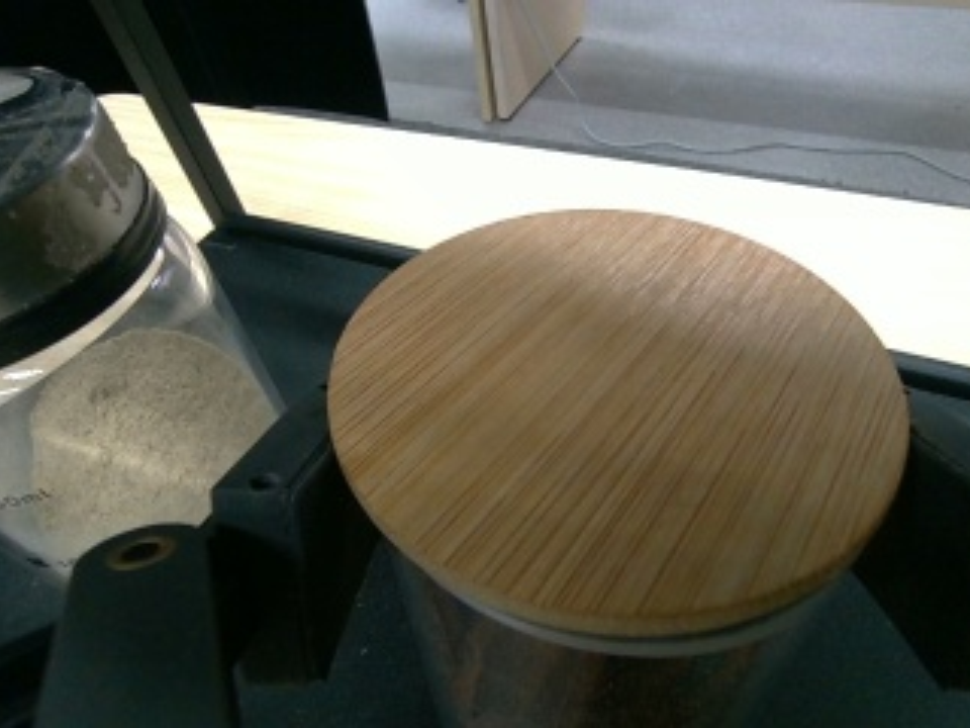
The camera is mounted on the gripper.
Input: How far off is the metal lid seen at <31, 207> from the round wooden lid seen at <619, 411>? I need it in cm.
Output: About 8.2cm
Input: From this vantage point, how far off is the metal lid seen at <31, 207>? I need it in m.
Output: About 0.086m
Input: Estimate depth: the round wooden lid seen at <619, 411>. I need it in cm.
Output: About 6.3cm
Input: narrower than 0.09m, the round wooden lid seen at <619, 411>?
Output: Yes
